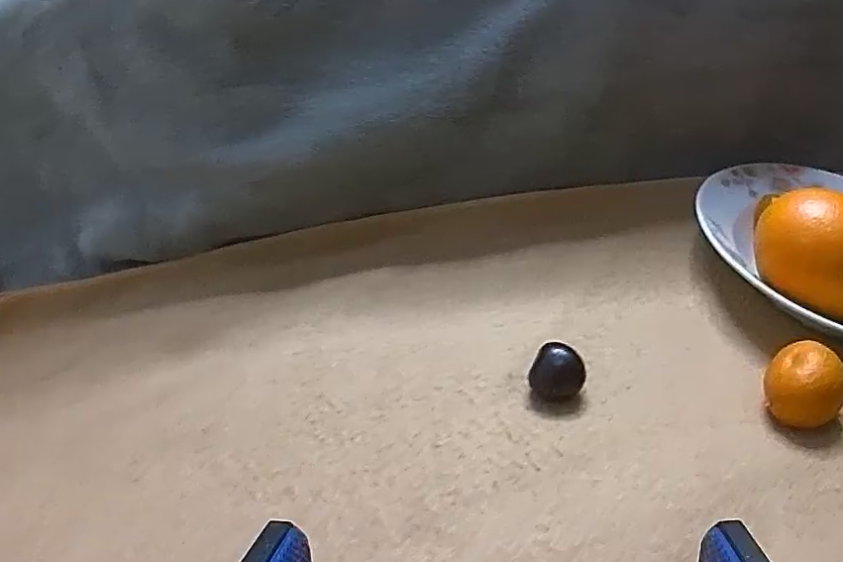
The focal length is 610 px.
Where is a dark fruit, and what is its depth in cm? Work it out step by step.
Pixel: (556, 371)
Edge pixels: (545, 400), (571, 346)
Span in pixels = √((571 − 545)² + (400 − 346)²) = 60 px
Physical span ≈ 2.4 cm
Depth = focal length × physical span / span in pixels = 610 × 2.4 / 60 = 24.4 cm
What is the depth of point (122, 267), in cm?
29.1
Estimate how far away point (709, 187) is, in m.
0.331
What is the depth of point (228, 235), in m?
0.299
